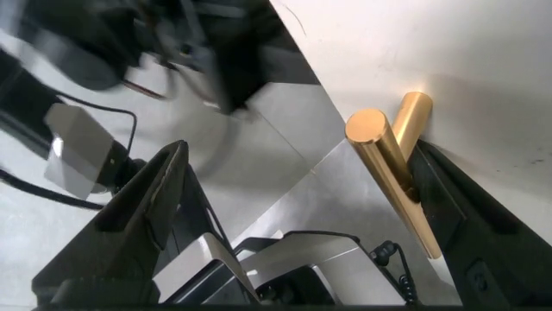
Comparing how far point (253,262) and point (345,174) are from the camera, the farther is point (345,174).
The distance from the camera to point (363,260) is 52.0 centimetres.
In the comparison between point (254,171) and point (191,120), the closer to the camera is point (191,120).
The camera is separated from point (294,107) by 72.7 centimetres.
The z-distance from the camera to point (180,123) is 64.0 centimetres.
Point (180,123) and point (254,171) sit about 26.8 centimetres from each other.
